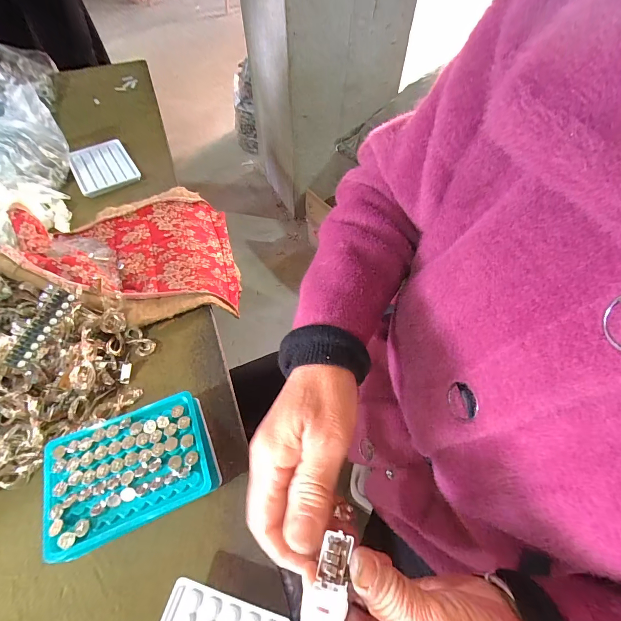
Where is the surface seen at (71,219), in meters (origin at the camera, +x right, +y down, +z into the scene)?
(-0.380, -0.146, 0.527)

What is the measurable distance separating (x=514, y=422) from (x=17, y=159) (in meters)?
0.726

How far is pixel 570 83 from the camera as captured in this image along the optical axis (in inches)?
5.70

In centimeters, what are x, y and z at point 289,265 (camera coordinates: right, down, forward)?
(-8.7, -18.7, 138.2)

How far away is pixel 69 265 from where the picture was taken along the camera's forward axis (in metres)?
0.407

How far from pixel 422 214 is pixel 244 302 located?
1033 millimetres

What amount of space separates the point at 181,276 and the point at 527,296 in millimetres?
396

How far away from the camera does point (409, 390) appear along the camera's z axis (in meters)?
0.297

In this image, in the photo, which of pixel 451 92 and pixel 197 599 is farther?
pixel 197 599

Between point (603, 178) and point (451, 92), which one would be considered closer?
point (603, 178)

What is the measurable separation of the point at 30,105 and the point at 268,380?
0.592 metres

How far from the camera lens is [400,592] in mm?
187

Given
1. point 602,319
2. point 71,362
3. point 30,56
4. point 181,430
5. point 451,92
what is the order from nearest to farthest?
point 602,319 → point 451,92 → point 181,430 → point 71,362 → point 30,56

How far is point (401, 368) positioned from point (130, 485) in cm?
25.9

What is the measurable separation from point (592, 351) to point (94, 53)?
168.1 centimetres

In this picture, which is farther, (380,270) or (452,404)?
(380,270)

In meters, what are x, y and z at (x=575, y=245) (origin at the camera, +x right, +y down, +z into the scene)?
(0.142, -0.035, 0.177)

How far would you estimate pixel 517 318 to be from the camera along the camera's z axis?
0.206 m

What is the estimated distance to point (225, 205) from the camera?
1.657m

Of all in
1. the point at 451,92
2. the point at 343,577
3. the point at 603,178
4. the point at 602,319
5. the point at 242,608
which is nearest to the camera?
the point at 603,178

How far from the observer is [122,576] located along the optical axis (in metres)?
0.284

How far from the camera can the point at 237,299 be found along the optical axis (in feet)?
1.636

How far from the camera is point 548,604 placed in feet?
0.644
